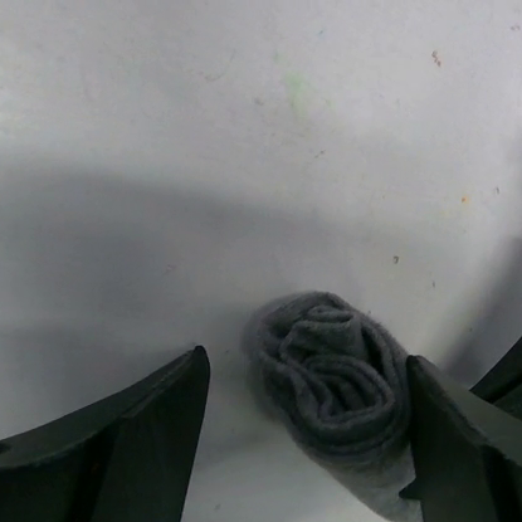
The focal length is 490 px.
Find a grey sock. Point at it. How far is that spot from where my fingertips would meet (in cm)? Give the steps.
Where the fingertips would meet: pixel (304, 363), depth ≈ 14.9 cm
Grey sock: pixel (330, 365), depth ≈ 15.7 cm
Forward = object depth − fingertip depth = 15.7 − 14.9 = 0.8 cm
Right of the fingertips ≈ 0.8 cm
Down from the fingertips ≈ 0.1 cm
Distance = √(forward² + right² + down²) = √(0.8² + 0.8² + 0.1²) = 1.1 cm
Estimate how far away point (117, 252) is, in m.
0.132
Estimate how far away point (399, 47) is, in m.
0.170
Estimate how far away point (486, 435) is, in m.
0.085
